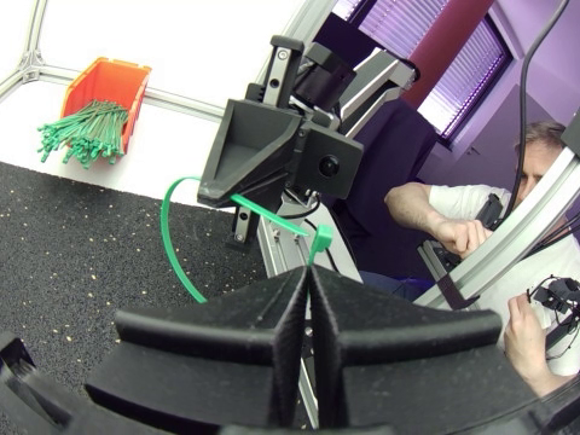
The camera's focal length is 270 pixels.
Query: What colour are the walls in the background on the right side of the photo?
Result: Purple
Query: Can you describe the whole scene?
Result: A black gripper in the foreground holds the head end of a green cable tie, with another black robotic gripper close by. An orange bin full of green cable ties sits on a white surface beside a speckled black mat. On the right, a man in a white T-shirt is partly hidden behind a metal frame in a room with purple walls.
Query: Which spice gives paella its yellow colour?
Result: Saffron
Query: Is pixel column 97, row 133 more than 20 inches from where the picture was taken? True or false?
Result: False
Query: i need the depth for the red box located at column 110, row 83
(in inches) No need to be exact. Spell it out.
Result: Nineteen inches
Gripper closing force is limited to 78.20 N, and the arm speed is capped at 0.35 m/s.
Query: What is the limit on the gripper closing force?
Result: The gripper closing force is limited to 78.20 N.
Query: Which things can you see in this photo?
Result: Cable ties, an orange bin, black grippers, metal framing, a speckled black mat, a man, window blinds
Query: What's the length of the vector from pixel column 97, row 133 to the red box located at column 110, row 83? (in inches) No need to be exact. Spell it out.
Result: Ten inches
